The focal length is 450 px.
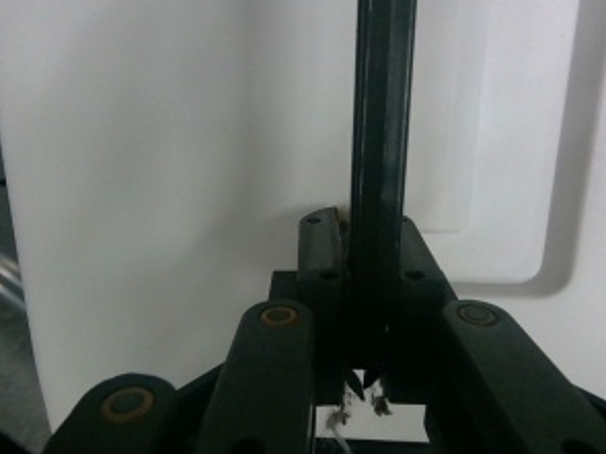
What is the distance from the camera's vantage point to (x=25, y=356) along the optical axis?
1.029 meters

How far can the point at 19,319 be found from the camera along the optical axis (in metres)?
1.002

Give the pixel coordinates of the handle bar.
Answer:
(383, 130)

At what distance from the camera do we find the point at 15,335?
1014 mm

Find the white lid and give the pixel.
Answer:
(173,192)

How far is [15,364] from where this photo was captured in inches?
40.71
